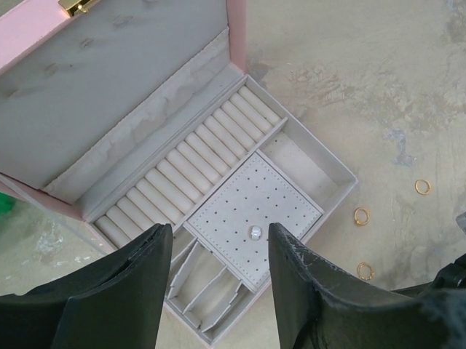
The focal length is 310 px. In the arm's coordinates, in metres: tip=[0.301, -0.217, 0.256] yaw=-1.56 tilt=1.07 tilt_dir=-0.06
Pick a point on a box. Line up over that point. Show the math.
Box: pixel (122, 123)
Where the gripper would land: (206, 241)
Error right in the image ≈ -0.076 m
Error up in the image ≈ 0.097 m
Image right, in the arm's axes = (cos(yaw), sin(yaw)) = (cos(-1.56), sin(-1.56)) = (0.011, -1.000)
Image up, in the arm's axes = (-sin(yaw), cos(yaw)) = (1.000, 0.011)
Move = error right × image right + error up × image up = -0.076 × (0.011, -1.000) + 0.097 × (1.000, 0.011) = (0.096, 0.077) m
Target = tip + move = (0.301, -0.217) + (0.096, 0.077) = (0.397, -0.140) m
Distance to move = √(0.096² + 0.077²) = 0.123 m
Lined up to begin with (within 0.02 m)? 0.123 ≥ 0.02, so no
